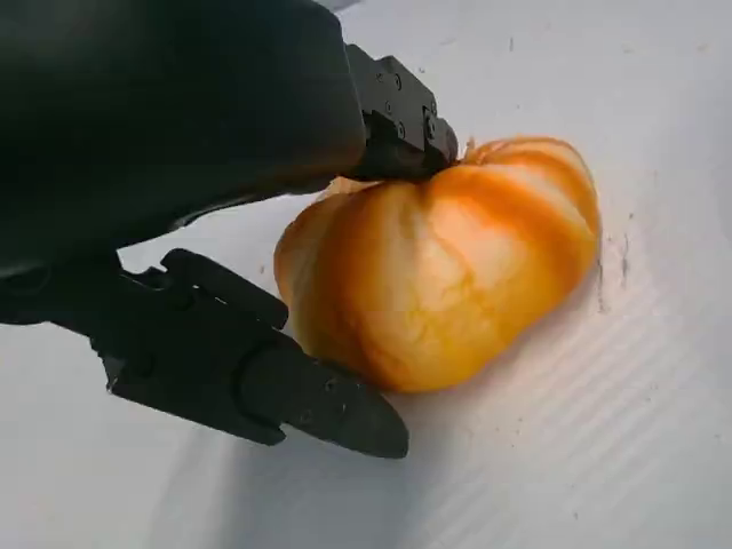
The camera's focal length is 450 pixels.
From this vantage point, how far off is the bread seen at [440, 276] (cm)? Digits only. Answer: 11.7
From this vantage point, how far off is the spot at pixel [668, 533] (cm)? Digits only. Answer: 9.9
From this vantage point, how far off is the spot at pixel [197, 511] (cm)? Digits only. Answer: 15.8
